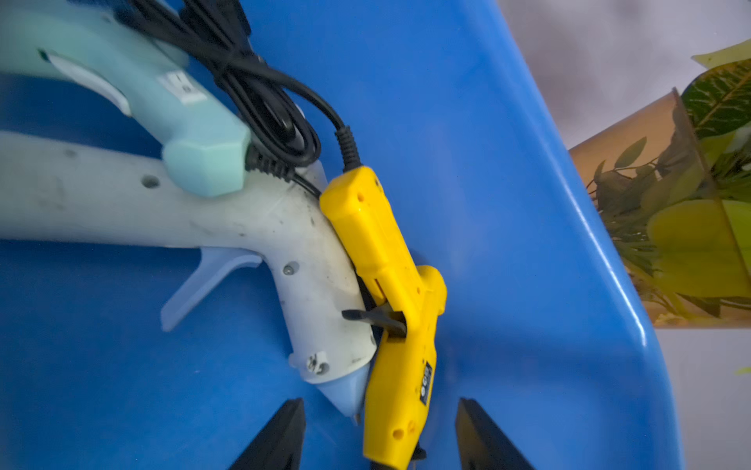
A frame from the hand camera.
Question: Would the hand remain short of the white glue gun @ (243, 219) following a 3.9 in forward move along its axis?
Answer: Nope.

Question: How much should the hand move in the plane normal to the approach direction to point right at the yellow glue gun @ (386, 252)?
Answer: 0.2 in to the right and 1.1 in up.

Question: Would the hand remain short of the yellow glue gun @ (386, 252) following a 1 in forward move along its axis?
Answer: Yep.

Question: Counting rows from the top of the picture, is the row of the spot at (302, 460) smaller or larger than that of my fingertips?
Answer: Larger.

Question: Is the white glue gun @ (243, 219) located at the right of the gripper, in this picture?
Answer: Nope.

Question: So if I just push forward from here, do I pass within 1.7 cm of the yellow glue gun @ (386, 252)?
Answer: Nope.

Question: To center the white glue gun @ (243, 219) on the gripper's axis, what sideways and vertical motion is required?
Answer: 2.3 in to the left and 1.9 in up.

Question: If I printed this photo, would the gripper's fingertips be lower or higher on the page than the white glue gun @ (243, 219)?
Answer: Lower.

